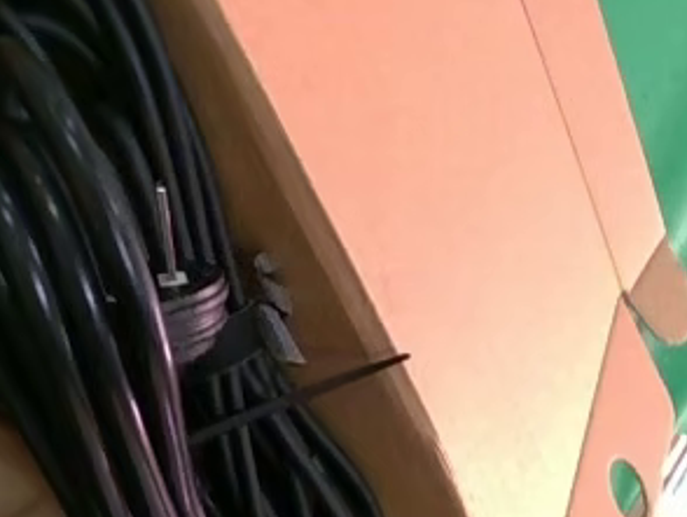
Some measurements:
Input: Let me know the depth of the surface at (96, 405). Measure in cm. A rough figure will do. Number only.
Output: 15
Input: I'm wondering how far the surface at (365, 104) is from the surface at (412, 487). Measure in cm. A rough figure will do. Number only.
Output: 10
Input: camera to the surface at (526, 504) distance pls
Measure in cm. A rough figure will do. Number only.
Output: 27
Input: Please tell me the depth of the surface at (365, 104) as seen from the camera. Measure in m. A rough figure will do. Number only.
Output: 0.23
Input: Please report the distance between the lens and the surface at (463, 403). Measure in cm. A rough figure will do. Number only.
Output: 25
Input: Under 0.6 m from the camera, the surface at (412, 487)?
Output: yes
